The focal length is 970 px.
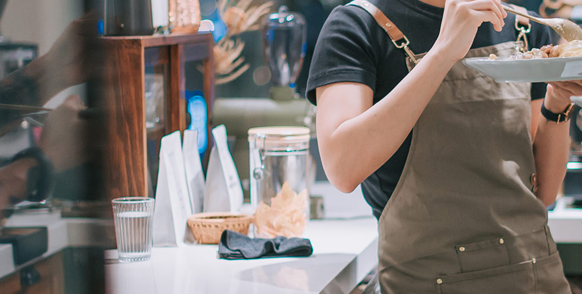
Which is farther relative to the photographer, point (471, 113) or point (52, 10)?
point (471, 113)

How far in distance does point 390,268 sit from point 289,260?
1.09ft

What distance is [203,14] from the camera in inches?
180

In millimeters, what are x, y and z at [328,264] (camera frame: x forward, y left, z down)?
(2121, -83, 253)

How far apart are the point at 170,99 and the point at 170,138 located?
0.19 m

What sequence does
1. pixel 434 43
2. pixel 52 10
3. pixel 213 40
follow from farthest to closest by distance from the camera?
pixel 213 40 > pixel 434 43 > pixel 52 10

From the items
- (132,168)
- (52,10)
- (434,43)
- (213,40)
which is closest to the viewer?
(52,10)

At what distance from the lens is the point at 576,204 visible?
2.96 meters

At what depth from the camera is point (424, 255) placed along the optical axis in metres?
1.85

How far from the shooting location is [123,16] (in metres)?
2.25

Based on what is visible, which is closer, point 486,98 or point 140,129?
point 486,98

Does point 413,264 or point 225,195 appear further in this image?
point 225,195

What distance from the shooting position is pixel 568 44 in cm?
177

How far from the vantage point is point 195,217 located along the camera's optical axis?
2.39m

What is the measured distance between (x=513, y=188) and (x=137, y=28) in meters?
0.97

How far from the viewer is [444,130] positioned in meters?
1.86

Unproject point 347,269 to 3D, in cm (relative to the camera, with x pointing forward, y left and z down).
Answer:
(211, -12, 26)

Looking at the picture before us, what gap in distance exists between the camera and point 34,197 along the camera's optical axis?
0.33 m

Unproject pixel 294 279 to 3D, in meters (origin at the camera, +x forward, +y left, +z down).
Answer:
(1.99, -0.01, 0.27)

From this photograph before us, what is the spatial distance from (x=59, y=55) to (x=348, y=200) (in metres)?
2.62

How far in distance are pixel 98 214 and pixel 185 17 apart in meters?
2.28

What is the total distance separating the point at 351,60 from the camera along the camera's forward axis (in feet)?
5.88

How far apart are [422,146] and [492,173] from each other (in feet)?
0.48
